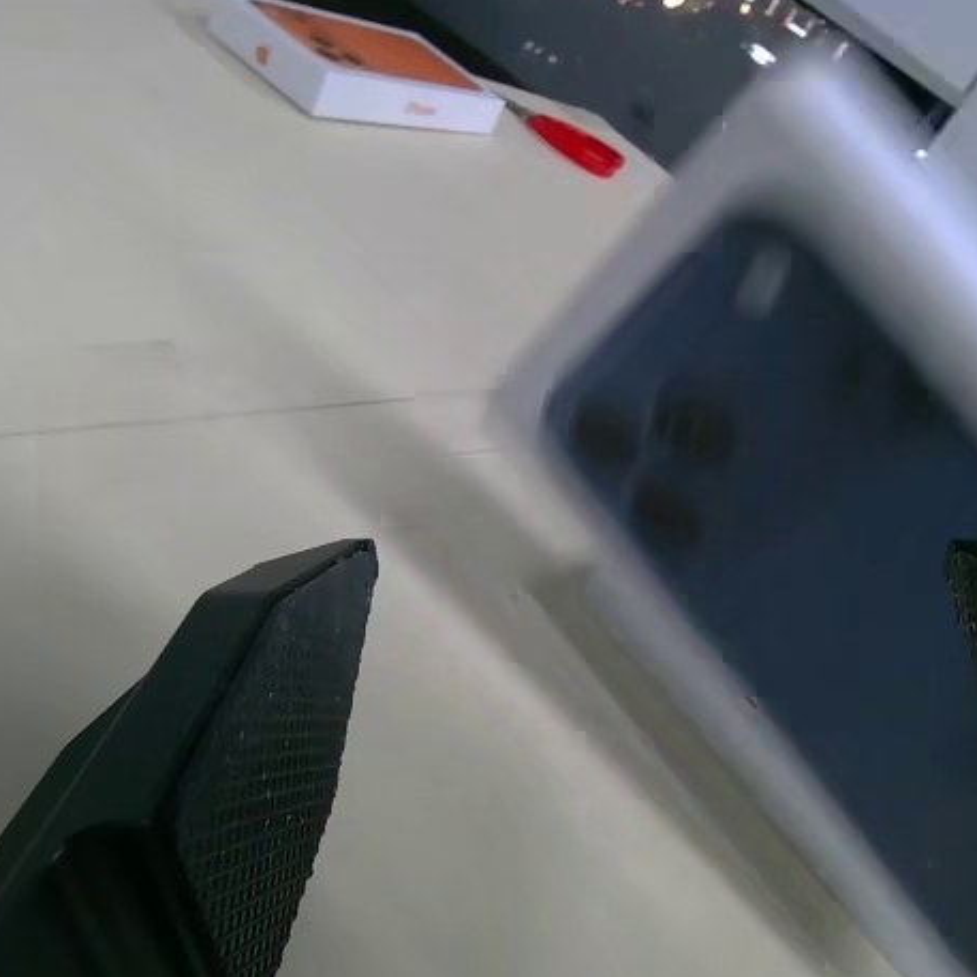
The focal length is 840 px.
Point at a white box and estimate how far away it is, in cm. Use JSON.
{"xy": [345, 69], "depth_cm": 49.4}
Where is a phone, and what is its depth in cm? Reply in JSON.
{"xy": [896, 375], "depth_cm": 15.3}
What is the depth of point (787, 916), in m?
0.219
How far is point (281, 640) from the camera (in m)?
0.074
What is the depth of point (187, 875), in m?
0.058
